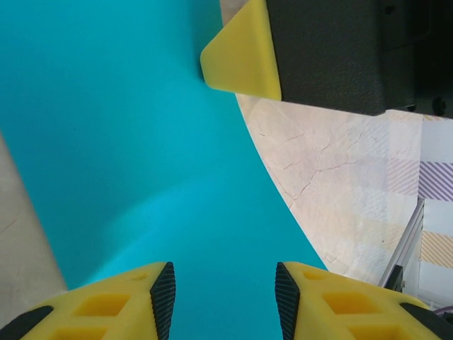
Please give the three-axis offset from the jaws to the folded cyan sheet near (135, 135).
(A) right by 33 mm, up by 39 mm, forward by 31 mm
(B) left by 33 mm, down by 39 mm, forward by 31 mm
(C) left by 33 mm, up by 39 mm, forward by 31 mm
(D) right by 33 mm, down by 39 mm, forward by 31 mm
C
